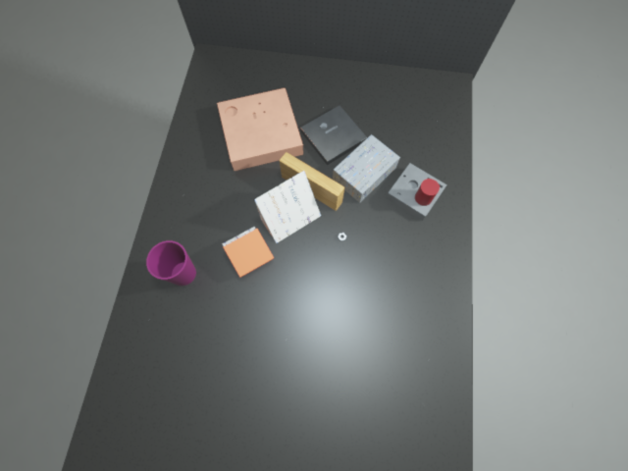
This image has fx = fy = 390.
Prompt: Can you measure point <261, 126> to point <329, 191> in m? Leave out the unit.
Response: 0.259

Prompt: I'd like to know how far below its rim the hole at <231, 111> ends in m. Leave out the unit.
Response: 0.007

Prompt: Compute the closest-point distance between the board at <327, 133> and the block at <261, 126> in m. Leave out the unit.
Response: 0.011

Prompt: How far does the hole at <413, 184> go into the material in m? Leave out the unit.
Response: 0.011

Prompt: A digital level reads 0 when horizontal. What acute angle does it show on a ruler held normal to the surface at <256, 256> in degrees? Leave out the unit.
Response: 74

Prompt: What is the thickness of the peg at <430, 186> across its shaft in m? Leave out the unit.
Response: 0.042

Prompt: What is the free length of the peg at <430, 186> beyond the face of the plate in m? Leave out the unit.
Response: 0.057

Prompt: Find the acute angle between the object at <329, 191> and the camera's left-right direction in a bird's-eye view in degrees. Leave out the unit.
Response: 35

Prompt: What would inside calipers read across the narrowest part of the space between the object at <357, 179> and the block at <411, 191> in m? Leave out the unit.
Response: 0.025

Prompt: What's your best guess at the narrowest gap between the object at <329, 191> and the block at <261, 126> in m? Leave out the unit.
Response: 0.032

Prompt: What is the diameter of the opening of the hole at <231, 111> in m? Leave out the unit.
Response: 0.032

